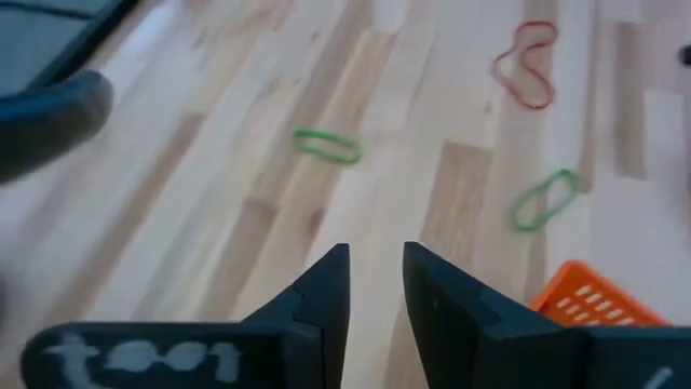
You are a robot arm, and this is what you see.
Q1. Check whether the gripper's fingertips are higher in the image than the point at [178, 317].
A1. Yes.

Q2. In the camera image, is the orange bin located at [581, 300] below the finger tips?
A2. Yes.

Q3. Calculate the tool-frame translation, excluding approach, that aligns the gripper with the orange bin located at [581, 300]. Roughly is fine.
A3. 0.15m right / 0.09m down.

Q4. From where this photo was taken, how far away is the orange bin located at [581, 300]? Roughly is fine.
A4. 0.24m.

